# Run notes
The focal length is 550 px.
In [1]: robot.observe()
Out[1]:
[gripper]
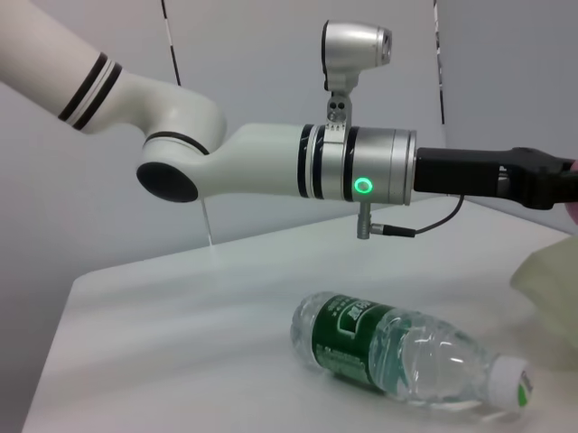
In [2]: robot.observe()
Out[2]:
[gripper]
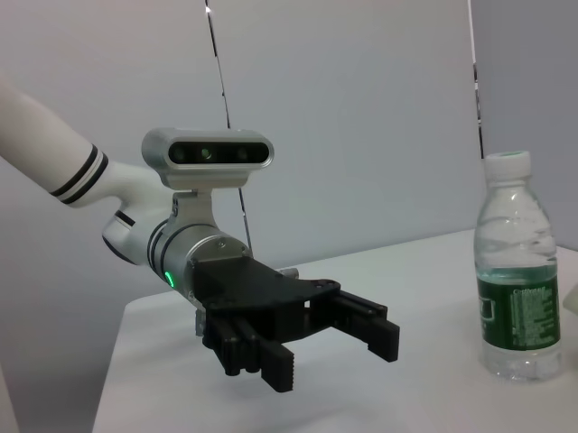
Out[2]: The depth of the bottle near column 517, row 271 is 16 in.
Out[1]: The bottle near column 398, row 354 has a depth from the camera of 14 in.
